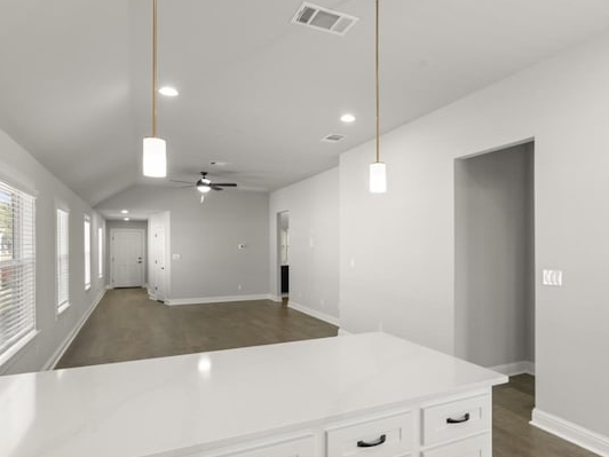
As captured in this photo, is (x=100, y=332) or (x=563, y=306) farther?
(x=100, y=332)

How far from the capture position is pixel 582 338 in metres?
2.79

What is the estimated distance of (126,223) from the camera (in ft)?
48.1

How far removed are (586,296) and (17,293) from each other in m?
4.57

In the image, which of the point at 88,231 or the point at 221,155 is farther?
the point at 88,231

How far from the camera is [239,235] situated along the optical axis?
10370 millimetres

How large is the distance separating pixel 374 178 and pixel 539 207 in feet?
5.33

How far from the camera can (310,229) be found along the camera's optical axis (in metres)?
8.25

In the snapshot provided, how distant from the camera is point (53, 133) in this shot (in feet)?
11.9

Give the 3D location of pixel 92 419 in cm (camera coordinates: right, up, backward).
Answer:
(-69, -62, -138)

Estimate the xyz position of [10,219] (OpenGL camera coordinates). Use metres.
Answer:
(-2.44, 0.08, -3.60)

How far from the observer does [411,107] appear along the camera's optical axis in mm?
4134

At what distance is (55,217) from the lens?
203 inches

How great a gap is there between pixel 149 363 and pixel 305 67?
2395 millimetres

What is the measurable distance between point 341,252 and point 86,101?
3.92 metres

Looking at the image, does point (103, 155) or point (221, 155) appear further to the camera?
point (221, 155)

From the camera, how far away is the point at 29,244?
4069 mm

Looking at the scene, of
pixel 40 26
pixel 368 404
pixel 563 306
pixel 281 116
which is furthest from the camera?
pixel 281 116

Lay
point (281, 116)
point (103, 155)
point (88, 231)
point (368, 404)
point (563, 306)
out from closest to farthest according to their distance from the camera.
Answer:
1. point (368, 404)
2. point (563, 306)
3. point (281, 116)
4. point (103, 155)
5. point (88, 231)

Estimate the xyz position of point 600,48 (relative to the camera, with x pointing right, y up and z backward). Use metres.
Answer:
(2.00, 1.21, -2.68)

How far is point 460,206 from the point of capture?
4030 millimetres

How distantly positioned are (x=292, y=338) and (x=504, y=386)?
10.3 ft

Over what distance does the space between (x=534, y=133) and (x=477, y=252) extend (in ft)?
4.56
